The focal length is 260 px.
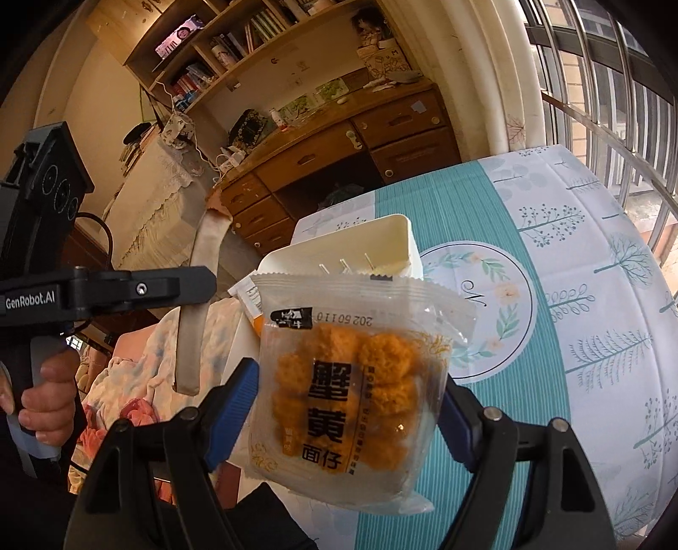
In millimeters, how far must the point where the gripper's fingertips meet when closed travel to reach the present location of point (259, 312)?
223

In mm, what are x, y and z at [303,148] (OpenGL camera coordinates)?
(-147, 582, -933)

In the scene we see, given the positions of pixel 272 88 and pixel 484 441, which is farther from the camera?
pixel 272 88

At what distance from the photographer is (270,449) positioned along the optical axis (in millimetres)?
104

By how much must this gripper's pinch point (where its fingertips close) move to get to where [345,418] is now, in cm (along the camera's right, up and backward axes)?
(0.1, -1.4, 3.5)

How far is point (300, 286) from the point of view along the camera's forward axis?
118 millimetres

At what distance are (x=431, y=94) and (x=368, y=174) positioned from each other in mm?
703

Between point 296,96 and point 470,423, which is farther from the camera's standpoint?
point 296,96

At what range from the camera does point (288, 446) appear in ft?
0.331

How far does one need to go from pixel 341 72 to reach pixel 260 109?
52.4 cm

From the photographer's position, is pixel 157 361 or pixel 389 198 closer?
pixel 389 198

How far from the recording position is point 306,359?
107 millimetres

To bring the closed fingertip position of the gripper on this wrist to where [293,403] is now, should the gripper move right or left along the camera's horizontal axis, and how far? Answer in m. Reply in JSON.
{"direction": "left", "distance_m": 0.021}

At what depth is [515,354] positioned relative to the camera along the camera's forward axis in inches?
9.04

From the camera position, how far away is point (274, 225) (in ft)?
4.240

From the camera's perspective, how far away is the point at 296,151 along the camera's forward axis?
94.5 cm

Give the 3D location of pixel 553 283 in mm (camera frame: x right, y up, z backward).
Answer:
(264, 11, -240)

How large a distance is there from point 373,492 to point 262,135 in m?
1.611

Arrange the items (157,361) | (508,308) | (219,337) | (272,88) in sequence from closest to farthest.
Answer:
(508,308)
(219,337)
(157,361)
(272,88)

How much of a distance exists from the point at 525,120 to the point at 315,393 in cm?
55.7

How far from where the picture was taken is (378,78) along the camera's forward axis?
927mm

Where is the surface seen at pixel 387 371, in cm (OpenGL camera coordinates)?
(1.8, -3.0, -9.2)

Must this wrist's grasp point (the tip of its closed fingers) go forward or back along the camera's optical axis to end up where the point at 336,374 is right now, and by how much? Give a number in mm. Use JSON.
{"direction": "back", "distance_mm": 29}

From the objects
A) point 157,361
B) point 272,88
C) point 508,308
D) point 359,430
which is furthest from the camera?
point 272,88

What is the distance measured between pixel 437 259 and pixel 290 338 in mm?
294

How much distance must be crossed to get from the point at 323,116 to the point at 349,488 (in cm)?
120.7

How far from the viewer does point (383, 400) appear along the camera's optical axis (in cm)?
9.1
